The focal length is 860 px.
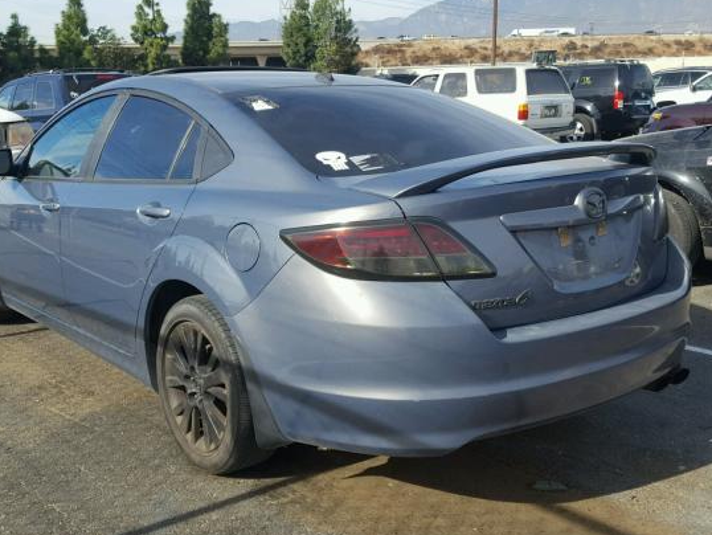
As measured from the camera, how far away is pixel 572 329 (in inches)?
122

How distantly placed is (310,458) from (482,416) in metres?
1.13

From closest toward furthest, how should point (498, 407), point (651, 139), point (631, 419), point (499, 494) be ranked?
point (498, 407) < point (499, 494) < point (631, 419) < point (651, 139)

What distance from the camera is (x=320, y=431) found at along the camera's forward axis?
3.07 meters

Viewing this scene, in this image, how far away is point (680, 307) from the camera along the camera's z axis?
11.6ft

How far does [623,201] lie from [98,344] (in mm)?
2596

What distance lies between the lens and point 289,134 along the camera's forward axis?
11.6ft

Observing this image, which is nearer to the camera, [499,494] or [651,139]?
[499,494]

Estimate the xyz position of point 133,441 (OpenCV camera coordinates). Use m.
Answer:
(-1.04, 0.81, 4.01)

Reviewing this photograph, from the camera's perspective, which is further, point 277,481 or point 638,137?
point 638,137

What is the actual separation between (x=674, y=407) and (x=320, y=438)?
212 centimetres

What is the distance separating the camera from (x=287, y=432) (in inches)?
124

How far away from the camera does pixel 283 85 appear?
4080 millimetres

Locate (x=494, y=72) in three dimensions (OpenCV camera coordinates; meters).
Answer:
(2.67, -3.77, 16.64)

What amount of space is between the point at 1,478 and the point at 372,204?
2.05 meters

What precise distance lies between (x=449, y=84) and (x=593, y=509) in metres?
14.6

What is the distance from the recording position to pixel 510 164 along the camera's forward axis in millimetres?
3247

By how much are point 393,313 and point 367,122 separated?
121cm

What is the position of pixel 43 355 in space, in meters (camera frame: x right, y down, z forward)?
(-1.95, 0.55, 5.32)

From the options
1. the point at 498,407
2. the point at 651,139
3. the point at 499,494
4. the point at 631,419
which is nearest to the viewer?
the point at 498,407

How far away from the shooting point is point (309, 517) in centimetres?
329

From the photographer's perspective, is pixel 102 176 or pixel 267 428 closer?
pixel 267 428

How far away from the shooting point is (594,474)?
3.62m
